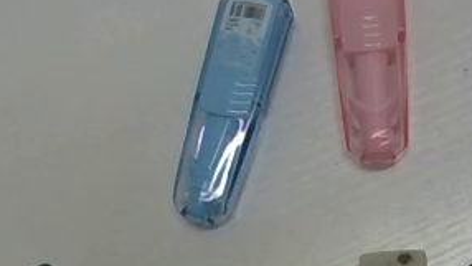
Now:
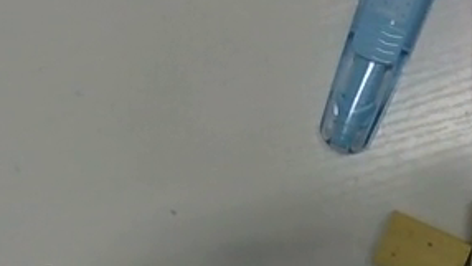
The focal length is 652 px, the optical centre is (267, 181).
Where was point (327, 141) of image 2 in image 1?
[183, 212]
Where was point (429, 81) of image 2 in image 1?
[290, 135]
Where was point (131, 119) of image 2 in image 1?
out of view
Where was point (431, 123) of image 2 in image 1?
[297, 179]
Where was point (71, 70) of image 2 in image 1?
out of view
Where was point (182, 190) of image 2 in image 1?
out of view
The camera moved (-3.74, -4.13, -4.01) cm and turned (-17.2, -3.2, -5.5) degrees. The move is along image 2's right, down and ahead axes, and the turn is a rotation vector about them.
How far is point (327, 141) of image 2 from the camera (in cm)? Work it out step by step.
Match in image 1: (183, 212)
Lens distortion: small
With the camera's turn undone = (183, 212) rotated by (17.2, 3.2, 5.5) degrees = (225, 6)
Parallax in y = 6 - 141 = -135 px
Pixels from centre = 6 - 181 = -175 px
Depth = (focal length × move down - pixels from centre × move ahead) / parallax = (652 × (-4.13) - (-175) × (-4.01)) / (-135) = (-2692.76 - 701.75) / (-135) = -3394.51 / (-135) = 25.1 cm
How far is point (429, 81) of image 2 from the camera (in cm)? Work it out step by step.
Match in image 1: (290, 135)
Lens distortion: small
With the camera's turn undone = (290, 135) rotated by (17.2, 3.2, 5.5) degrees = (344, -68)
Parallax in y = -68 - 81 = -149 px
Pixels from centre = -68 - 181 = -249 px
Depth = (focal length × move down - pixels from centre × move ahead) / parallax = (652 × (-4.13) - (-249) × (-4.01)) / (-149) = (-2692.76 - 998.49) / (-149) = -3691.25 / (-149) = 24.8 cm
